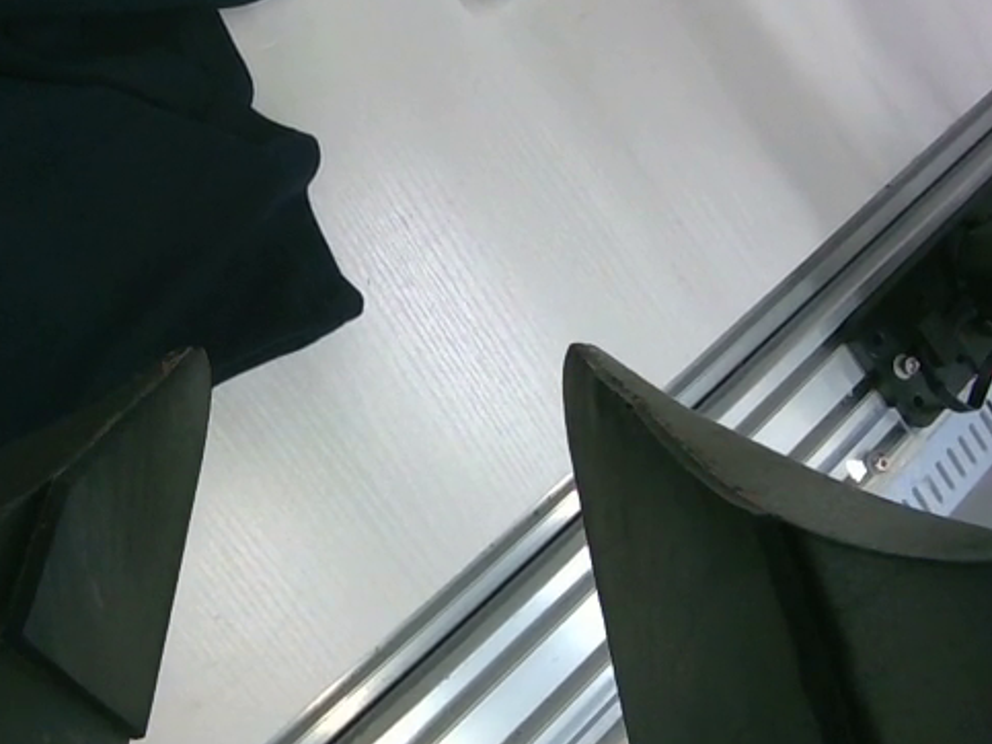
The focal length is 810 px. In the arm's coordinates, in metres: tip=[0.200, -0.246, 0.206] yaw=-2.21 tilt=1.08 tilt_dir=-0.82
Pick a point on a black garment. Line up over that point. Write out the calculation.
Black garment: pixel (1, 177)
Where the gripper would land: (247, 388)
Offset right in the picture ≈ -0.092 m
Offset up in the picture ≈ 0.071 m
Picture right, in the arm's axes = (cos(yaw), sin(yaw)) = (cos(-2.21), sin(-2.21)) = (-0.597, -0.803)
Picture up, in the arm's axes = (-sin(yaw), cos(yaw)) = (0.803, -0.597)
Move = offset right × picture right + offset up × picture up = -0.092 × (-0.597, -0.803) + 0.071 × (0.803, -0.597) = (0.112, 0.031) m
Target = tip + move = (0.200, -0.246) + (0.112, 0.031) = (0.312, -0.215) m
Distance to move = √(0.112² + 0.031²) = 0.116 m
Already lined up (within 0.02 m)? 0.116 ≥ 0.02, so no
